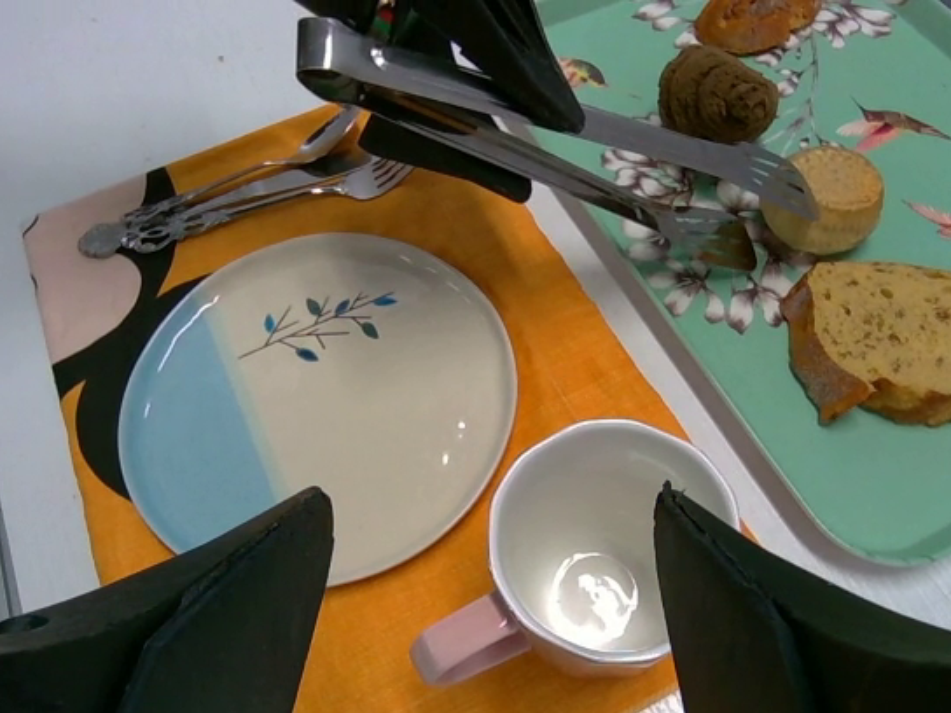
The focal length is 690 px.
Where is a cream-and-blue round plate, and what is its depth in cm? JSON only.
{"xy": [313, 402], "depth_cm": 36.4}
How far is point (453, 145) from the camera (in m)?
0.304
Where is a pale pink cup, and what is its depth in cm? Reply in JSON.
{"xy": [600, 544], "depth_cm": 31.0}
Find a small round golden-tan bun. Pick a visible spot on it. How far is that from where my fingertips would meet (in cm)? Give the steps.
Where the fingertips would meet: pixel (492, 506), depth ≈ 14.9 cm
Small round golden-tan bun: pixel (836, 196), depth ≈ 37.6 cm
Ahead = object depth - fingertip depth = 37.6 - 14.9 = 22.7 cm
Right of the fingertips ≈ 18.0 cm
Down from the fingertips ≈ -14.6 cm
Distance = sqrt(ahead^2 + right^2 + down^2) = sqrt(22.7^2 + 18.0^2 + (-14.6)^2) = 32.4 cm
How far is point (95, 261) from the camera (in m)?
0.418
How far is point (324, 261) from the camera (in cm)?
40.2
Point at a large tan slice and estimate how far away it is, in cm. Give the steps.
Pixel: (915, 334)
Edge pixels: (905, 423), (908, 266)
Size in the image = sqrt((908 - 905)^2 + (423 - 266)^2) = 157 px
Actual size ≈ 8.6 cm
Distance = focal length * actual size / size in the image = 690 * 8.6 / 157 = 37.8 cm
